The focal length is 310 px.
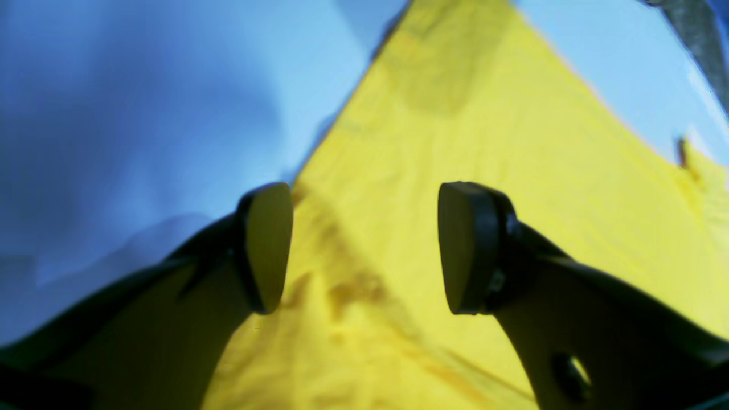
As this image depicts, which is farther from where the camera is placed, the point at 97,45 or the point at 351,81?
the point at 351,81

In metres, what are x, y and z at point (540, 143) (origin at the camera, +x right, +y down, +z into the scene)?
(0.161, -0.062, 0.292)

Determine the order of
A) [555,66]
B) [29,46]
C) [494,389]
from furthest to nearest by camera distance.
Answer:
[555,66], [494,389], [29,46]

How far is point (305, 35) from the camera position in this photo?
215 millimetres

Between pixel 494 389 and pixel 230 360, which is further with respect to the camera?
pixel 494 389

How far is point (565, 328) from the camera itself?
0.062 metres

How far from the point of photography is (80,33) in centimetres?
15.8

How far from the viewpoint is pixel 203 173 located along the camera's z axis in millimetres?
166

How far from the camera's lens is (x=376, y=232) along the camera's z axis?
7.99 inches

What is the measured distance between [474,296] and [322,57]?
0.642 feet

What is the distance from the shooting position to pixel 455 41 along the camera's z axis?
0.904 ft

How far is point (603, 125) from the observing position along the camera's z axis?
345 mm

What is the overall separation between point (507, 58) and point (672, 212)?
28.0cm

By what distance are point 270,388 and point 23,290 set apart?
11.4cm

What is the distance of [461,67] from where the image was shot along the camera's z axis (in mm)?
272

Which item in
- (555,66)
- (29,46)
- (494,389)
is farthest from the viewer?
(555,66)

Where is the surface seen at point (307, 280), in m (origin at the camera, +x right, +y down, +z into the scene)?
(-0.036, 0.041, 0.176)

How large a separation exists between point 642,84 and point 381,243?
0.457 meters

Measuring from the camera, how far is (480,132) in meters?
0.263

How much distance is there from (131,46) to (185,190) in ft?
0.286

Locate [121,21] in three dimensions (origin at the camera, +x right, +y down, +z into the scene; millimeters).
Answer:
(-138, -104, 169)

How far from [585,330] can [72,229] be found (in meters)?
0.193
